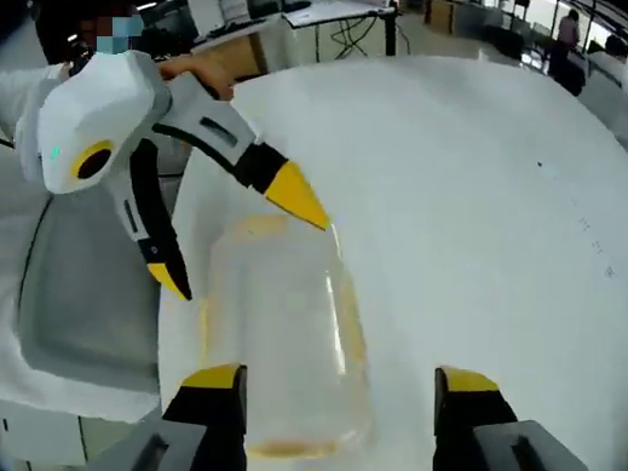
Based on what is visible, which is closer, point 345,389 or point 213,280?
point 345,389

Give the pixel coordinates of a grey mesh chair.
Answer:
(84, 289)

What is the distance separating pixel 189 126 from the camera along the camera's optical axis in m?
0.124

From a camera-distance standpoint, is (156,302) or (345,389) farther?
(156,302)

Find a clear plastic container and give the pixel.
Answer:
(284, 338)

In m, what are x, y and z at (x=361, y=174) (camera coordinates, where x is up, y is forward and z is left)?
(0.079, 0.321, -0.060)

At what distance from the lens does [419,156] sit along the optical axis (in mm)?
326

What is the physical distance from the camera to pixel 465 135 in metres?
0.344

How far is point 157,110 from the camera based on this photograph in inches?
4.12

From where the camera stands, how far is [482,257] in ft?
0.764

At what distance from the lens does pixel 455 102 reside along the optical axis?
1.328 feet

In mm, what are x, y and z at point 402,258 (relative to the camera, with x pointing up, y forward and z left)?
(-23, 250, -90)

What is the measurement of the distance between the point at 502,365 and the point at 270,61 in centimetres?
244.1

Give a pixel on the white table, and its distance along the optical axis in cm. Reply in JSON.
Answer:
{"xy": [483, 205], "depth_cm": 26.7}

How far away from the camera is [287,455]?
16.4 cm

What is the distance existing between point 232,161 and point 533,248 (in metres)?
0.322

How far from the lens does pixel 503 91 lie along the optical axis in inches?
17.12

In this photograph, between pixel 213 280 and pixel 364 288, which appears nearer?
pixel 364 288

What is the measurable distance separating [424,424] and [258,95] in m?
0.648

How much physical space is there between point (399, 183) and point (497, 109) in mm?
348
